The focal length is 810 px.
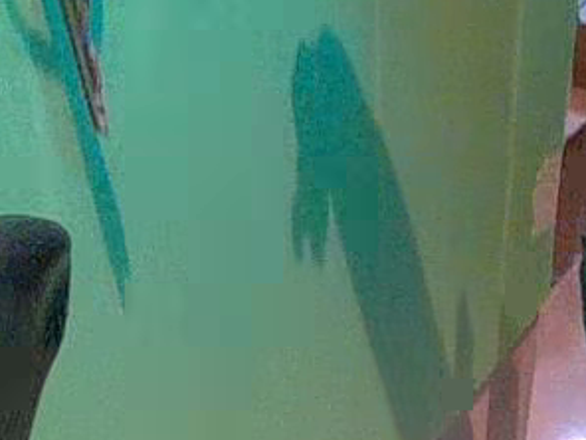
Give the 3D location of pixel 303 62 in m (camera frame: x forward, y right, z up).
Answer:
(0.228, 0.003, 0.045)

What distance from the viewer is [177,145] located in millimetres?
194

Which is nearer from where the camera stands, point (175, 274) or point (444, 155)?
point (175, 274)

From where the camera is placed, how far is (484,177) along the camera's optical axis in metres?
0.357

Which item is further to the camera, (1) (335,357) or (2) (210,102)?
(1) (335,357)

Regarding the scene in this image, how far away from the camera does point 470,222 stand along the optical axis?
1.161ft

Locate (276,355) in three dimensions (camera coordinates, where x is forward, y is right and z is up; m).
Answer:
(0.254, -0.006, -0.042)

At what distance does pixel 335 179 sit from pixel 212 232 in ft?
0.190

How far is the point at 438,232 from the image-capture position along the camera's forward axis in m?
0.331

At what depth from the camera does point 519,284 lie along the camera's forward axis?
0.432 meters

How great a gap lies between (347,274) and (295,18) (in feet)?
0.313

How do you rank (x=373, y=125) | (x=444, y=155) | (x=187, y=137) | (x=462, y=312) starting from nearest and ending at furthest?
(x=187, y=137) < (x=373, y=125) < (x=444, y=155) < (x=462, y=312)

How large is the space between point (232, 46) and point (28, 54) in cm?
6.1

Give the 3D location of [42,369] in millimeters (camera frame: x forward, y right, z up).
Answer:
(93, -29, -17)

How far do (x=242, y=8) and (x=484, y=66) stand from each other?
0.155 m

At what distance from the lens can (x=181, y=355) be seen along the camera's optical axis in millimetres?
215

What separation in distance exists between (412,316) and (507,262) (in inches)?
3.93

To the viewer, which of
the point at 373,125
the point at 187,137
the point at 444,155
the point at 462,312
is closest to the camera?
the point at 187,137

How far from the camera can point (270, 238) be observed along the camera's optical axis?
0.772 ft

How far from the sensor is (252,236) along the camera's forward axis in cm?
22.8

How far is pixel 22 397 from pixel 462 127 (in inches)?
10.40

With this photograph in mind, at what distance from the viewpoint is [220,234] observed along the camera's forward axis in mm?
217

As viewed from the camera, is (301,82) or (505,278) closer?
(301,82)
